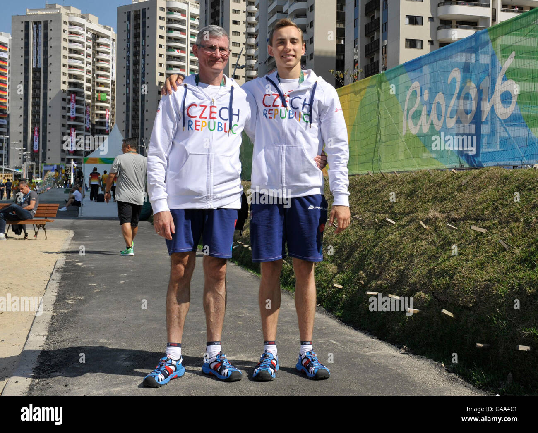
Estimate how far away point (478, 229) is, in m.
5.12
